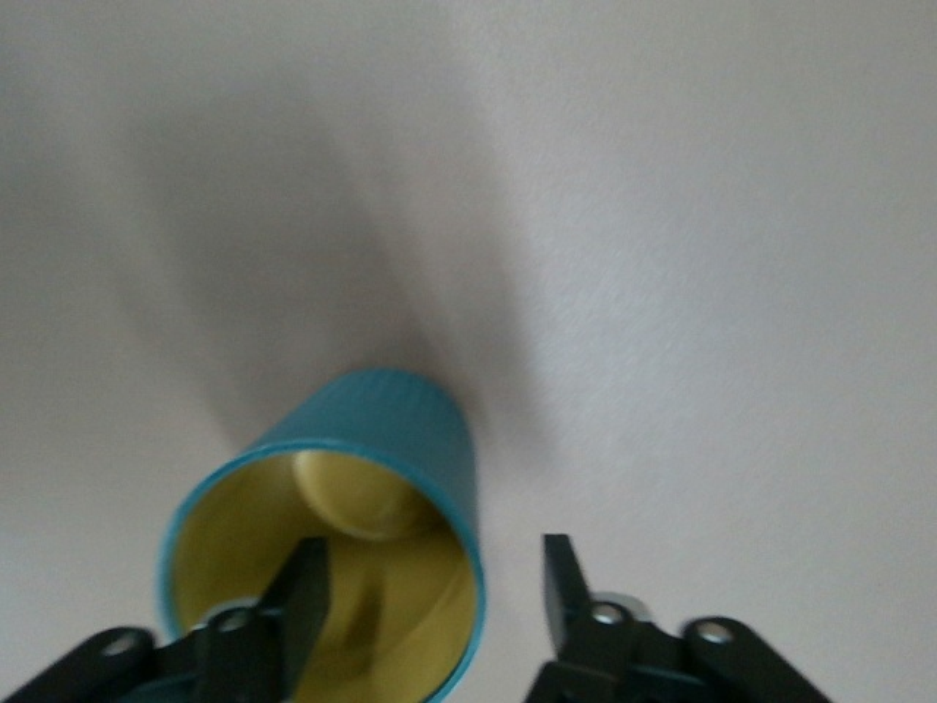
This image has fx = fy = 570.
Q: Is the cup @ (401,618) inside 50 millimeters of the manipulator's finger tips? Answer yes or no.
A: yes
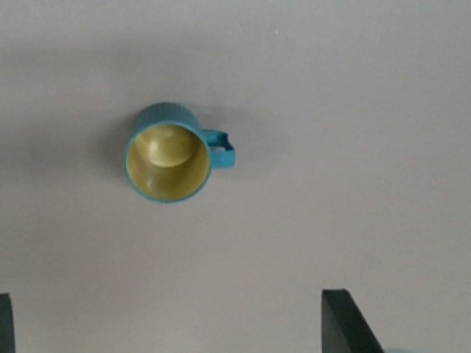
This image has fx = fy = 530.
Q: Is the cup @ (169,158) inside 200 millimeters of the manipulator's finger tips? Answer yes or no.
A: no
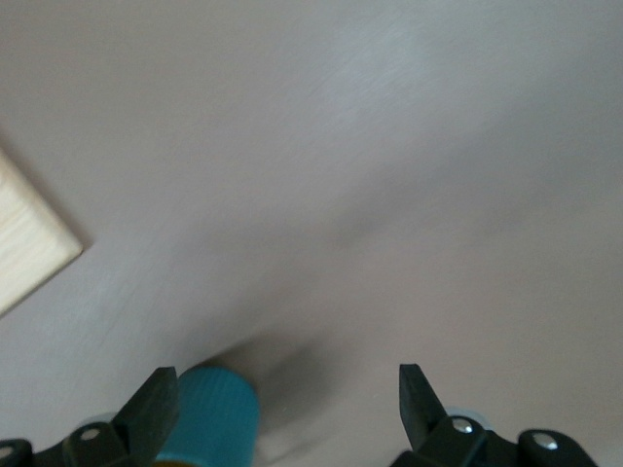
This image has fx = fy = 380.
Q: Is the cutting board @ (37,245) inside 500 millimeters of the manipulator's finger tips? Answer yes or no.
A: yes
